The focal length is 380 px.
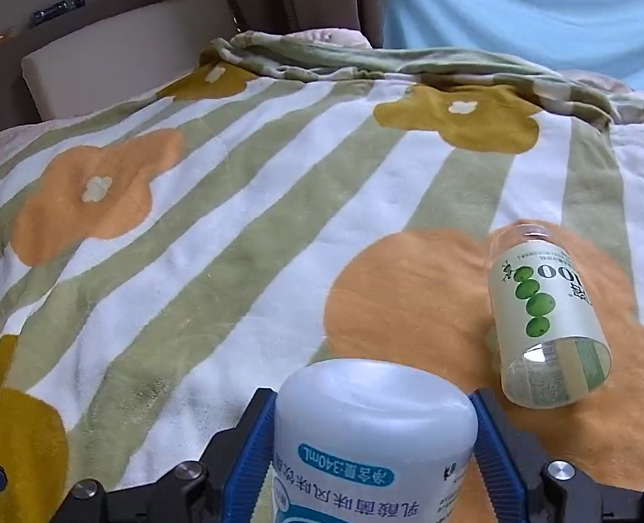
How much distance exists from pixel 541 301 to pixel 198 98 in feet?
2.33

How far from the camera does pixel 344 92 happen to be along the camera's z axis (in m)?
0.62

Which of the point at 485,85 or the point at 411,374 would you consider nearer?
the point at 411,374

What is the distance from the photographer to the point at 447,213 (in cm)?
33.1

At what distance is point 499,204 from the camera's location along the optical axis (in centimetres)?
33.0

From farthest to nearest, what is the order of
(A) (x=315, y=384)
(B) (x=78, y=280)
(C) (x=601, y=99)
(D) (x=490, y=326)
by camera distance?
(C) (x=601, y=99), (B) (x=78, y=280), (D) (x=490, y=326), (A) (x=315, y=384)

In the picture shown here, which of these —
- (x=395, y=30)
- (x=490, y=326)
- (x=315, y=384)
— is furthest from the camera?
(x=395, y=30)

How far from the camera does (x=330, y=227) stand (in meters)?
0.34

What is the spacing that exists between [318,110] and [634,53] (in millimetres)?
903

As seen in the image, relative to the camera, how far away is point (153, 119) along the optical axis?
613 mm

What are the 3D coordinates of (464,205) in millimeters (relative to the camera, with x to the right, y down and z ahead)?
(134, -55, 336)

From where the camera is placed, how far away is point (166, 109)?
0.64m

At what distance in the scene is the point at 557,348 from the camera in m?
0.15

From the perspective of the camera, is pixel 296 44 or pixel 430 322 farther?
pixel 296 44

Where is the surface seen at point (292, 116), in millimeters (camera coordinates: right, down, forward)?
(-50, -225, 551)

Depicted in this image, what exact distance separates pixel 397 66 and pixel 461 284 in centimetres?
55.6

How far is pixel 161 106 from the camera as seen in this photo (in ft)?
2.19

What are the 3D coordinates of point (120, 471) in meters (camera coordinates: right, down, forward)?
(-0.133, 0.126, 0.184)

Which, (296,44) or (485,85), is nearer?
(485,85)

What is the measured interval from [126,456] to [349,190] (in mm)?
316

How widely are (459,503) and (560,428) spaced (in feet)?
0.23

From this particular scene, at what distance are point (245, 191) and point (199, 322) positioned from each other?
19.6 cm

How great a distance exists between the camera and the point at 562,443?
15.0cm
